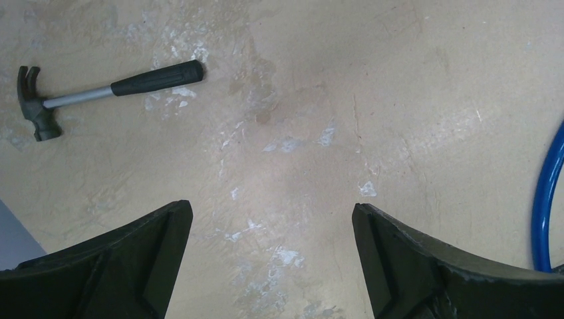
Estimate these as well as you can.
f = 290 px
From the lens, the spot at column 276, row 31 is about 10 inches away.
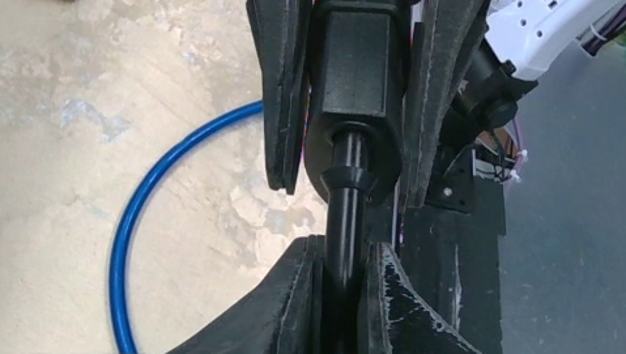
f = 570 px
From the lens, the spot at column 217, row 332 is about 3 inches away.
